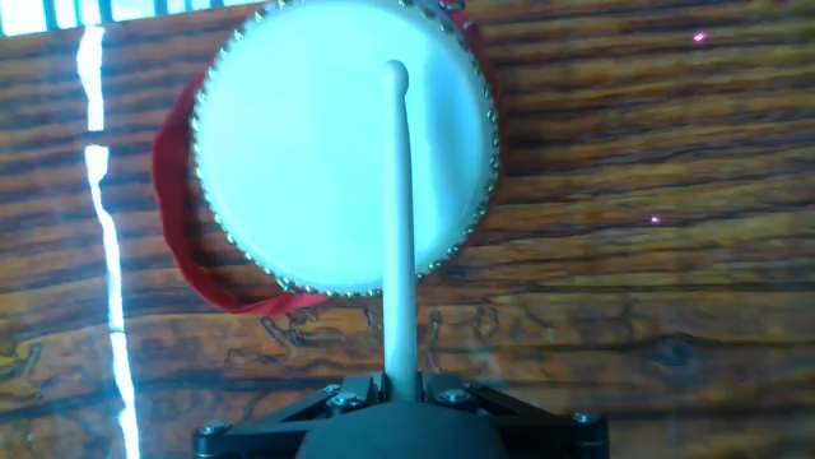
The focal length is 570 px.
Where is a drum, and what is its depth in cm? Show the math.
Pixel: (287, 116)
Opposite edges: (191, 148), (498, 148)
Apparent span = 498 − 191 = 307 px
Physical span ≈ 16.3 cm
Distance = focal length × physical span / apparent span = 570 × 16.3 / 307 = 30.3 cm
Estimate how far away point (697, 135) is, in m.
0.402
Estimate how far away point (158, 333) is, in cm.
43.8
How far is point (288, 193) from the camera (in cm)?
30.3
